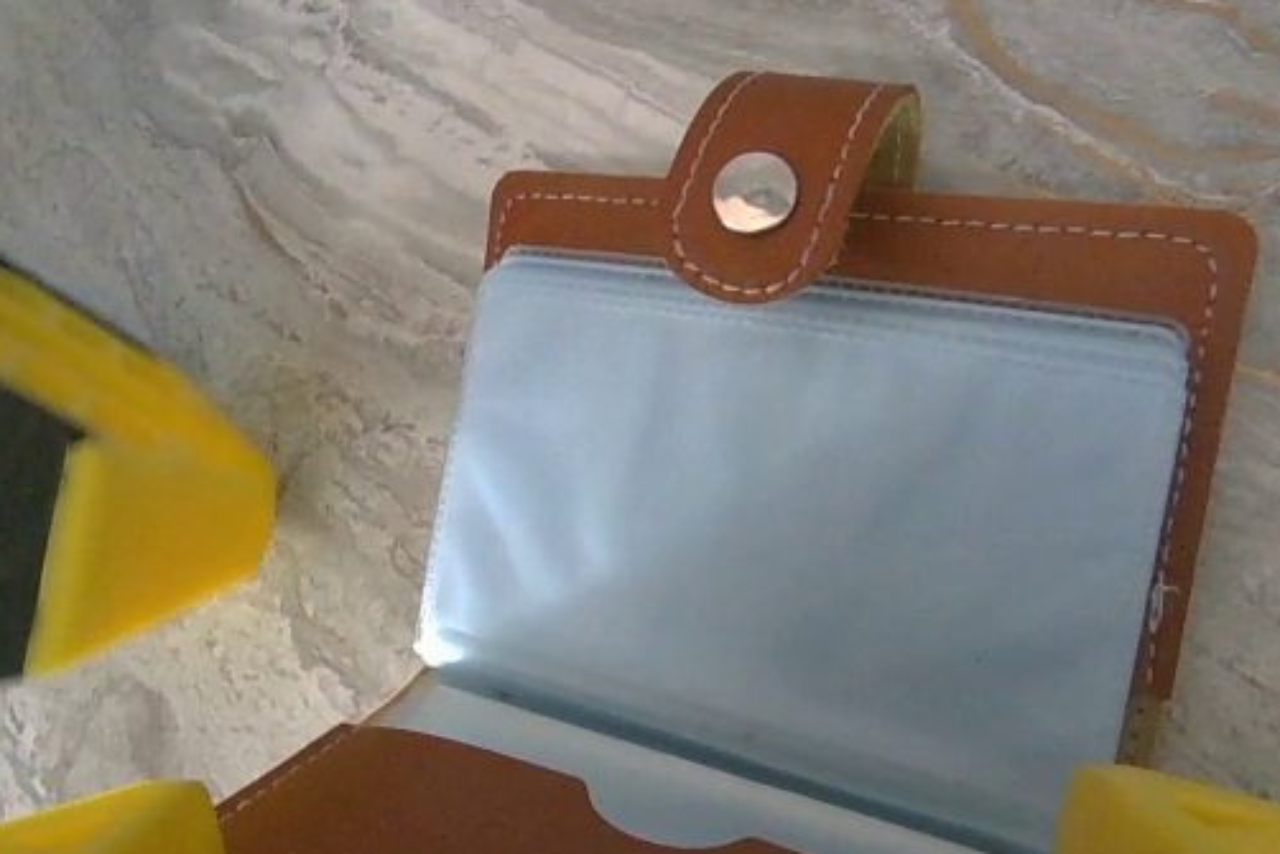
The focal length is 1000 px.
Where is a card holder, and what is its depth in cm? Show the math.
Position in the image: (824, 495)
Edges: (435, 547), (1172, 689)
Apparent size = √((1172 - 435)² + (689 - 547)²) = 751 px
Actual size ≈ 10.1 cm
Depth = focal length · actual size / apparent size = 1000 · 10.1 / 751 = 13.4 cm
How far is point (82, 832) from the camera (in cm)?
8.0
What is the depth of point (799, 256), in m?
0.115
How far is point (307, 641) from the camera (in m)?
0.179
